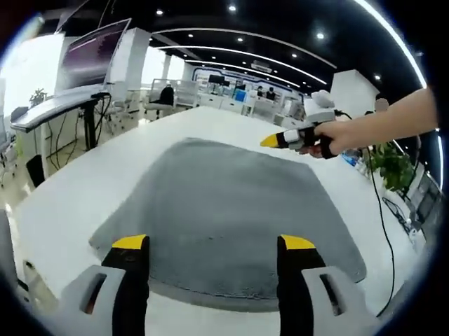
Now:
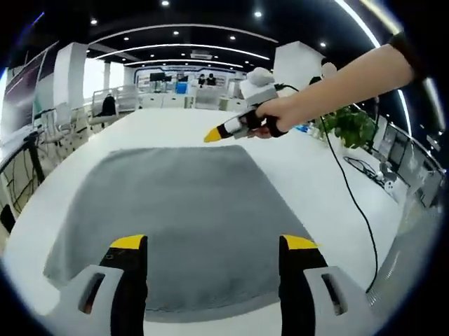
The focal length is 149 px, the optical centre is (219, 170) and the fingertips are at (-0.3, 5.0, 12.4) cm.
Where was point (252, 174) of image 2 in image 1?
[316, 189]
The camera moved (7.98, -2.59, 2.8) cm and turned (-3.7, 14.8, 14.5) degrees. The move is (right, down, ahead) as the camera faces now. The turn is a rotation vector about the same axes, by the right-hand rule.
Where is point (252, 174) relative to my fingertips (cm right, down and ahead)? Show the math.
Same point in image 1: (316, 189)
Lens distortion: too large to triangulate
Depth by eye: about 30.8 cm
Right of the camera: about 7.0 cm
Down from the camera: about 0.9 cm
Offset = (right, down, depth) - fingertips = (7.0, 0.9, 30.8) - (-0.3, 5.0, 12.4) = (7.3, -4.1, 18.4) cm
Between the fingers? no
